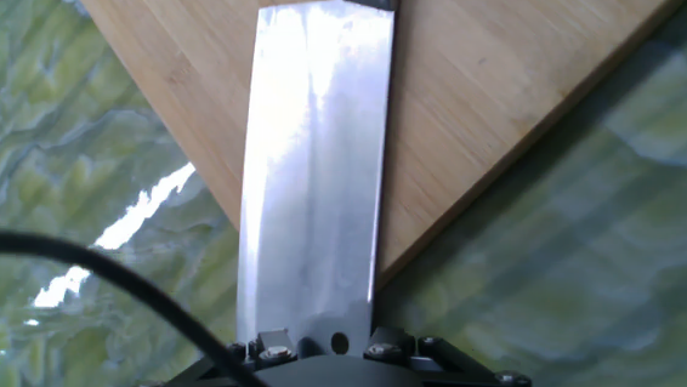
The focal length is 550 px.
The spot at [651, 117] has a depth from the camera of 22.1 cm.
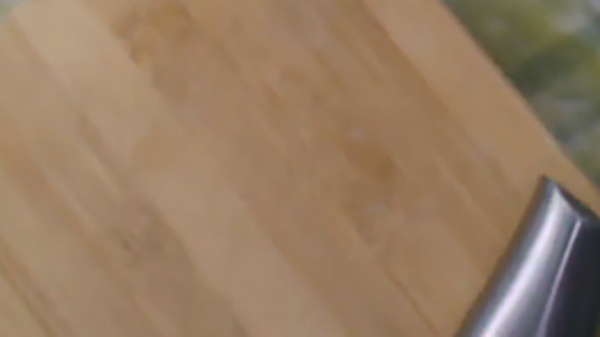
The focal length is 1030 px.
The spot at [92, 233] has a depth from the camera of 28.3 cm.
